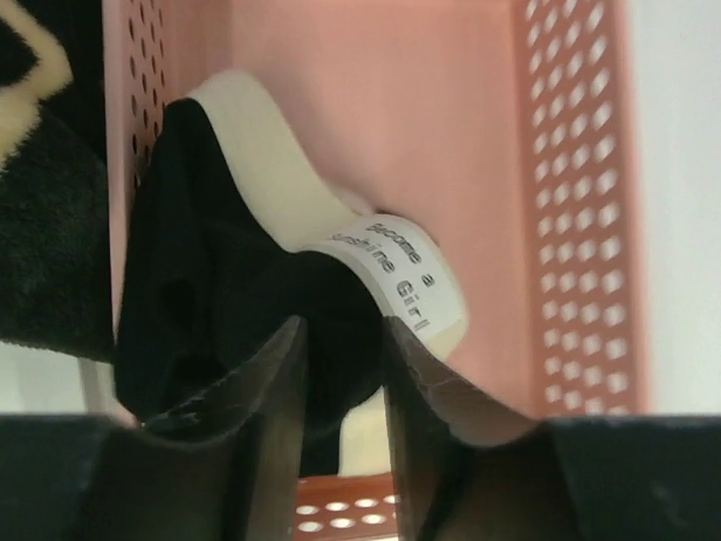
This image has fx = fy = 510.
Q: what is distance of the black brief @ (206, 255) to the camera
Report lengths in meters. A rough figure will do.
A: 0.20
Q: what depth is the pink perforated plastic basket @ (581, 162) at
Report lengths in meters. A rough figure will do.
A: 0.24
Q: Estimate the camera's range to the point at (222, 347). Report lengths in meters. A rough figure will do.
A: 0.19
Q: depth check: the point at (270, 471) beyond the point at (325, 316)?
A: No
